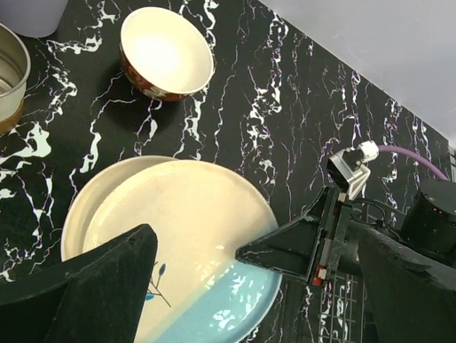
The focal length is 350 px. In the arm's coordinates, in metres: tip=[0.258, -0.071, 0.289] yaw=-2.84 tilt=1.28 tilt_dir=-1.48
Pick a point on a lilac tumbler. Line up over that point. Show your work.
Lilac tumbler: pixel (29, 1)
Going straight down, the gripper lands at: (109, 278)
Gap right in the picture ~ -0.126 m
Gap up in the picture ~ 0.251 m
Picture right, in the arm's axes = (cos(yaw), sin(yaw)) = (cos(-2.84), sin(-2.84)) = (-0.955, -0.297)
Picture up, in the arm's axes = (-sin(yaw), cos(yaw)) = (0.297, -0.955)
Move = gap right * picture right + gap up * picture up = -0.126 * (-0.955, -0.297) + 0.251 * (0.297, -0.955) = (0.195, -0.202) m
Goal = tip + move = (0.258, -0.071) + (0.195, -0.202) = (0.453, -0.273) m
Distance to move = sqrt(0.195**2 + (-0.202)**2) = 0.281 m
Lined up already (within 0.02 m)? 0.281 >= 0.02, so no
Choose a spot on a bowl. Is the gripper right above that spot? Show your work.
Bowl: pixel (168, 63)
Going straight down, the gripper lands at: (109, 278)
Gap right in the picture ~ 0.025 m
Gap up in the picture ~ 0.274 m
Picture right, in the arm's axes = (cos(yaw), sin(yaw)) = (cos(-2.84), sin(-2.84)) = (-0.955, -0.297)
Picture up, in the arm's axes = (-sin(yaw), cos(yaw)) = (0.297, -0.955)
Move = gap right * picture right + gap up * picture up = 0.025 * (-0.955, -0.297) + 0.274 * (0.297, -0.955) = (0.058, -0.269) m
Goal = tip + move = (0.258, -0.071) + (0.058, -0.269) = (0.316, -0.340) m
Distance to move = sqrt(0.058**2 + (-0.269)**2) = 0.275 m
Lined up (within 0.02 m)? 0.275 >= 0.02, so no
